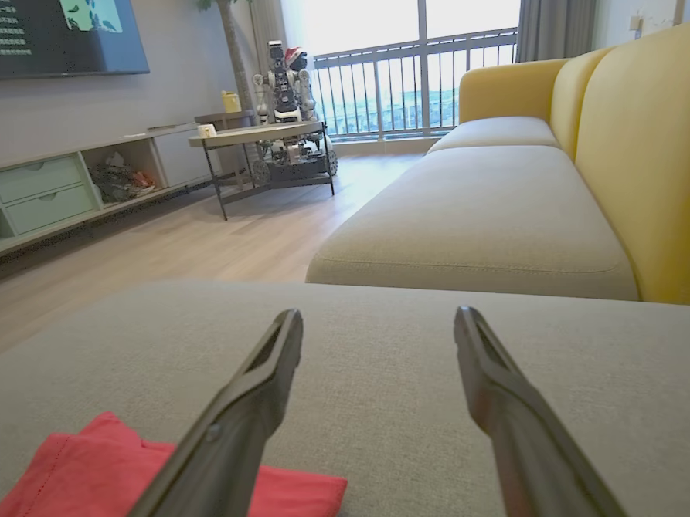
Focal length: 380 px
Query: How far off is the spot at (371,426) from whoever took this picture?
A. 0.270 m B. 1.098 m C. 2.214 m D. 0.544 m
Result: A. 0.270 m
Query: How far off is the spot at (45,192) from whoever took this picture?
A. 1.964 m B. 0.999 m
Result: A. 1.964 m
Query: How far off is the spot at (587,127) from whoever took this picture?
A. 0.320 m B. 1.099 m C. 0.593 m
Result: B. 1.099 m
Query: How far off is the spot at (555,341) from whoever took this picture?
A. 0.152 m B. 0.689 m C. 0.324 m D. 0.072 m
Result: C. 0.324 m
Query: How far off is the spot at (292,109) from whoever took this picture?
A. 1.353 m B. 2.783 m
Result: B. 2.783 m
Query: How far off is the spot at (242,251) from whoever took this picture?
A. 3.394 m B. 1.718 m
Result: B. 1.718 m
